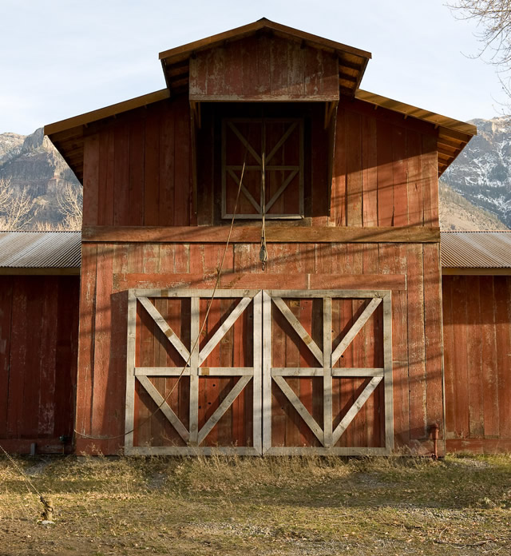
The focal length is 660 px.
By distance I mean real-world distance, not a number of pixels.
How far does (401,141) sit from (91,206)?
17.9 feet

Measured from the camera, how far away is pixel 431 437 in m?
10.8

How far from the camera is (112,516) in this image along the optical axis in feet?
24.5

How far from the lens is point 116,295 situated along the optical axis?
11.1 meters

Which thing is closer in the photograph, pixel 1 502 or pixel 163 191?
pixel 1 502

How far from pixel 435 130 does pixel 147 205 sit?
514 centimetres

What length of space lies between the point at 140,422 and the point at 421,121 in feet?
22.9

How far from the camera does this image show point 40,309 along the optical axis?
12523 mm

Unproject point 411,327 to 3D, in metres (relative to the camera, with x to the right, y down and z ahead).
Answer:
(2.63, 0.84, 11.05)

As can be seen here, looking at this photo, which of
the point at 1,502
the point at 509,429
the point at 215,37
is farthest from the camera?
the point at 509,429

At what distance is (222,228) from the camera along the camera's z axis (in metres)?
11.1

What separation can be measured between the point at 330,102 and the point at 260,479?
594 cm

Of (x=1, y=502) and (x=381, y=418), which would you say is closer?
(x=1, y=502)

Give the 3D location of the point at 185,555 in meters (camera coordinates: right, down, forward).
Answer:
(-0.63, 2.51, 5.95)

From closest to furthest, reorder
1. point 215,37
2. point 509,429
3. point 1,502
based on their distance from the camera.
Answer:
point 1,502
point 215,37
point 509,429

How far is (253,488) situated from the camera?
9.05 m

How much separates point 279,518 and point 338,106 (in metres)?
7.12

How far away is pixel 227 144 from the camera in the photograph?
11.3m

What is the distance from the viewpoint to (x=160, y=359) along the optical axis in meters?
10.9

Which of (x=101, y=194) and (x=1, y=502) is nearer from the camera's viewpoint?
(x=1, y=502)

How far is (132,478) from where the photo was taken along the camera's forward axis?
961cm

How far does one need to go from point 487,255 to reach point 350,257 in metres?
3.60

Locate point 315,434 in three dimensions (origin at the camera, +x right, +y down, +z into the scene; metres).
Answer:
(0.98, 2.56, 10.73)
